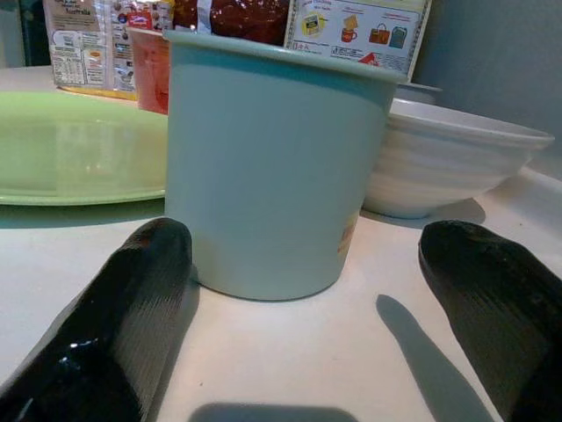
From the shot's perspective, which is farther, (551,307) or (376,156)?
(376,156)

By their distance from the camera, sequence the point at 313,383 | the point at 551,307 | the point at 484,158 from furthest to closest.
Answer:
the point at 484,158 > the point at 313,383 > the point at 551,307

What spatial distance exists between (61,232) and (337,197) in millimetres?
114

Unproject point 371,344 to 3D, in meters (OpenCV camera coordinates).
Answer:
(0.030, 0.045, 0.117)

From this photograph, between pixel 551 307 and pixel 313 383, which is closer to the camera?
pixel 551 307

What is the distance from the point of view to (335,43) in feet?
1.27

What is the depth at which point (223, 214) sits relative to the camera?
0.11 meters

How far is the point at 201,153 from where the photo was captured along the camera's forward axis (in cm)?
11.1

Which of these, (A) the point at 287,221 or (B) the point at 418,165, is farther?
(B) the point at 418,165

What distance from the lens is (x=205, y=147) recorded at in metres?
0.11

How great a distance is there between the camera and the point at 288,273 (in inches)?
4.91

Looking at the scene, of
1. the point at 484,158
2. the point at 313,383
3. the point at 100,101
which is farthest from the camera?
the point at 100,101

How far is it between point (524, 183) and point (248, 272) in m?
0.26

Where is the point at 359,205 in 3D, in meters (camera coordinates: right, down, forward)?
(0.030, -0.001, 0.135)

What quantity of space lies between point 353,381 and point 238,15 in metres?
0.44

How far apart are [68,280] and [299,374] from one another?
83 mm

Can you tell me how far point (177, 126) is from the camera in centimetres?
11.5

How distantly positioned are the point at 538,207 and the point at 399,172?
0.14 meters

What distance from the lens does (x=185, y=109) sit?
110 mm

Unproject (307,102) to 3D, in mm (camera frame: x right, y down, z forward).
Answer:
(8, -29, 98)

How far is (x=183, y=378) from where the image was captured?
9.3 centimetres

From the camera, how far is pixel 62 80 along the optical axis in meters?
0.44

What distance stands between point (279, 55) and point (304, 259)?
0.220 feet
